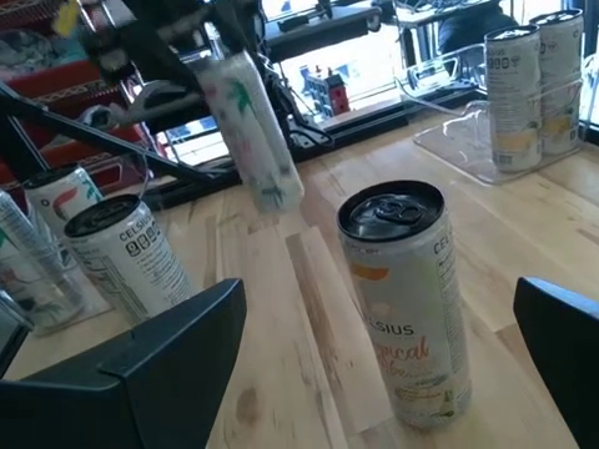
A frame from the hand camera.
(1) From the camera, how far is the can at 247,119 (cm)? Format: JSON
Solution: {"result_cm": 38.4}
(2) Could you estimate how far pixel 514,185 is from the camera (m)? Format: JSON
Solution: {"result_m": 0.455}
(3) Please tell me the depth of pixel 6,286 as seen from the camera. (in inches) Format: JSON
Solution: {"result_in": 17.9}
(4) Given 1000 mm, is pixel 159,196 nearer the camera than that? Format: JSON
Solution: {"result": true}
